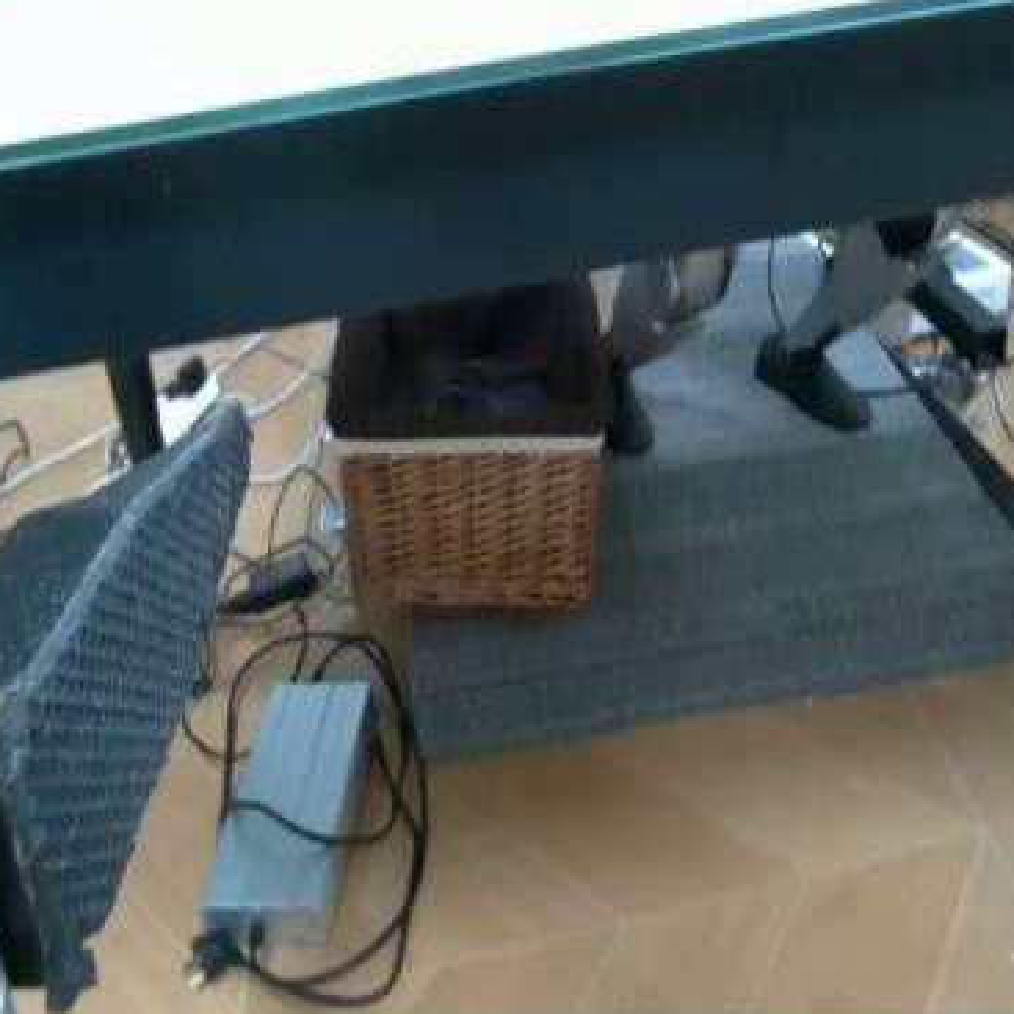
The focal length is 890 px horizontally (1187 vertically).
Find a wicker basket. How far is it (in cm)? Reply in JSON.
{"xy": [465, 523], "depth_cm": 103.5}
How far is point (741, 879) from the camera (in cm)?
94.9
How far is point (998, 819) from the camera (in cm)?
97.1
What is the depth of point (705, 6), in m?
0.207
